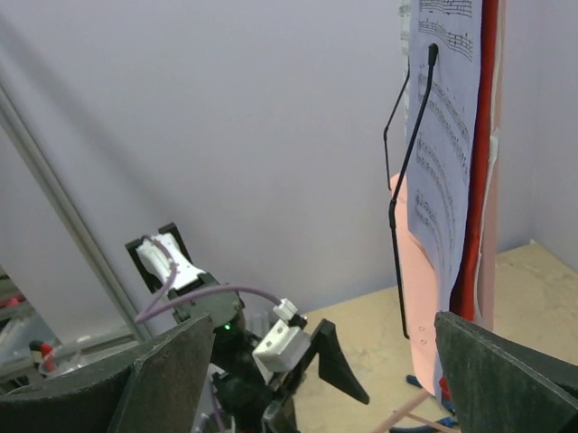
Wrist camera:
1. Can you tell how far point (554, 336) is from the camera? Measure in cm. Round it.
72 centimetres
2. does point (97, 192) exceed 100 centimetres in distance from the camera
nope
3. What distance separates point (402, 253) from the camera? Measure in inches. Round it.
15 inches
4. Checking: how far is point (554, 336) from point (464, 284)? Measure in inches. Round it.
29 inches
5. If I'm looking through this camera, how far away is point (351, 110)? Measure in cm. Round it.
83 centimetres
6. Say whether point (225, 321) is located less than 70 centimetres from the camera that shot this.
yep
